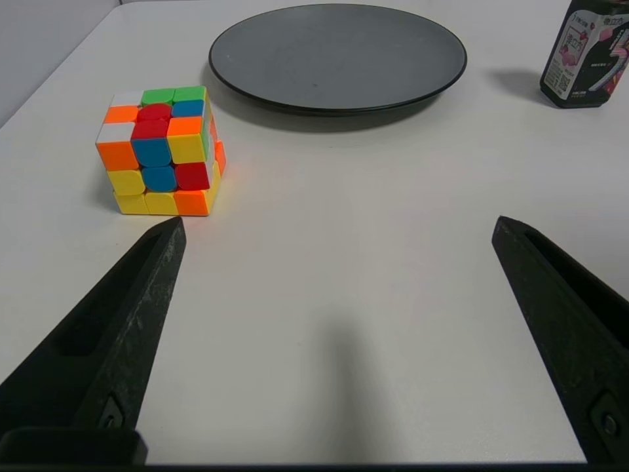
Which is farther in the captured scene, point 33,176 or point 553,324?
point 33,176

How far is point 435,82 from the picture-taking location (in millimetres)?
346

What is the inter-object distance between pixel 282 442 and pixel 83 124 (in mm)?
301

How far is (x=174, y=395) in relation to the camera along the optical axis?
185mm

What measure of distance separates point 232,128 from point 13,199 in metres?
0.16

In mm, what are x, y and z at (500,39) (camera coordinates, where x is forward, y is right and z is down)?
(442, 193, -205)

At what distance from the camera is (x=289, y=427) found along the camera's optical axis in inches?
6.95

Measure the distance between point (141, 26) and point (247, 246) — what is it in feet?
1.27

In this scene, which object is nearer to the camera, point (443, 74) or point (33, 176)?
point (33, 176)

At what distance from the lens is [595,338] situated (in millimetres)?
80

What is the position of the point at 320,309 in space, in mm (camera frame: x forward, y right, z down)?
(215, 3, 37)

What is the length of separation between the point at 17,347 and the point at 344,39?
378mm

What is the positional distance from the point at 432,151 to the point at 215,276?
17.9 centimetres

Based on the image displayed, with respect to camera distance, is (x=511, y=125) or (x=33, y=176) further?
(x=511, y=125)

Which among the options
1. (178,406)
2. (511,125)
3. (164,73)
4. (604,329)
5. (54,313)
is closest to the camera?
(604,329)

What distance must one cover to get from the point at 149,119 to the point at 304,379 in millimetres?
163

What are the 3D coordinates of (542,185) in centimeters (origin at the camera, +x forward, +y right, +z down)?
(28.0, 14.9, -3.3)

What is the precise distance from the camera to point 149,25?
1.610ft

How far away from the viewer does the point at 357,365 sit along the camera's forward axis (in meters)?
0.20

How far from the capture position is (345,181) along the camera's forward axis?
28.4 centimetres

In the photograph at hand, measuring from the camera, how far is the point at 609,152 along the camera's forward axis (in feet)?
1.00

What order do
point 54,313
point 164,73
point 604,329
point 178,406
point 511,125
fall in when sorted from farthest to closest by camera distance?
point 164,73 > point 511,125 > point 54,313 > point 178,406 > point 604,329

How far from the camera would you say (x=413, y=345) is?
0.20 metres
